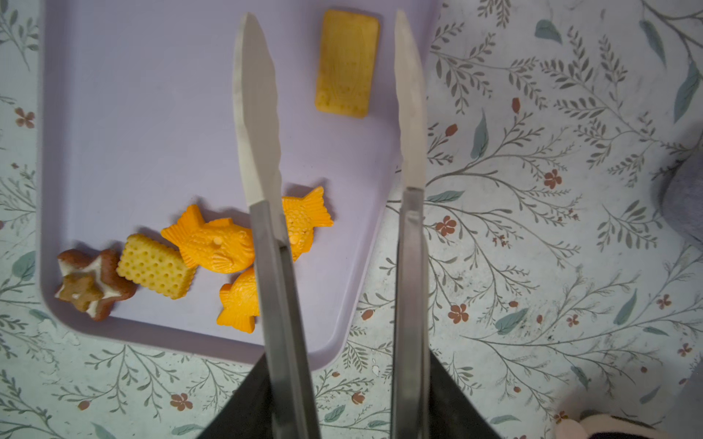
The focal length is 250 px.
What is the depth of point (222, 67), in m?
0.163
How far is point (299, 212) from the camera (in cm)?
17.2
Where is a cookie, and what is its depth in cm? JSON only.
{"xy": [347, 62], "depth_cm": 15.9}
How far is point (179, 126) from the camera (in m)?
0.168
